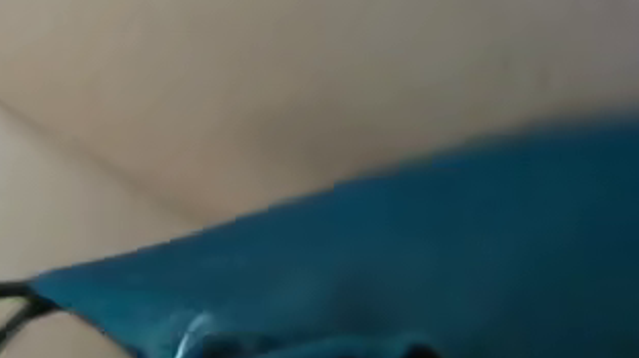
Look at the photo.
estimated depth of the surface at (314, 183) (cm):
77.5
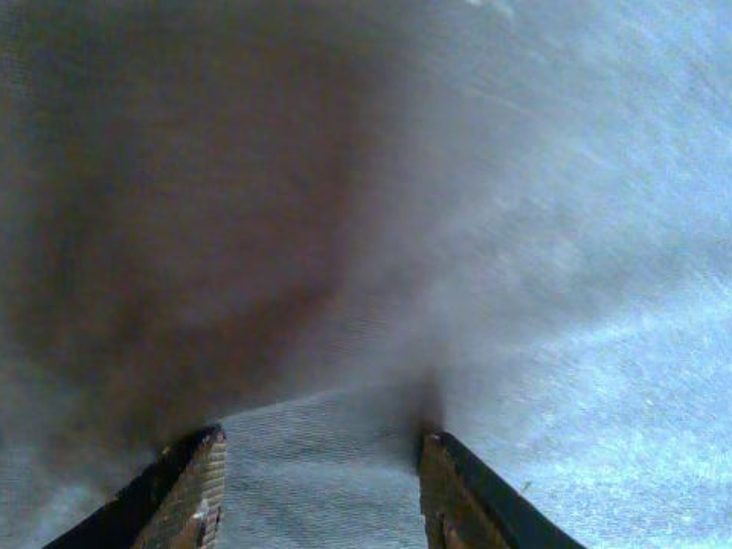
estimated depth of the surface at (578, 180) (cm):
8.3
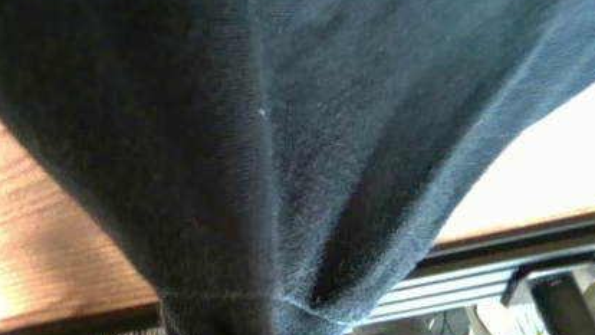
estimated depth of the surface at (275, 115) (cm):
14.3
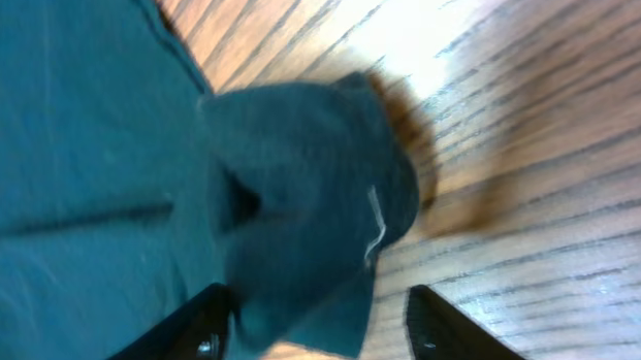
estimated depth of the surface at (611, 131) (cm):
8.2
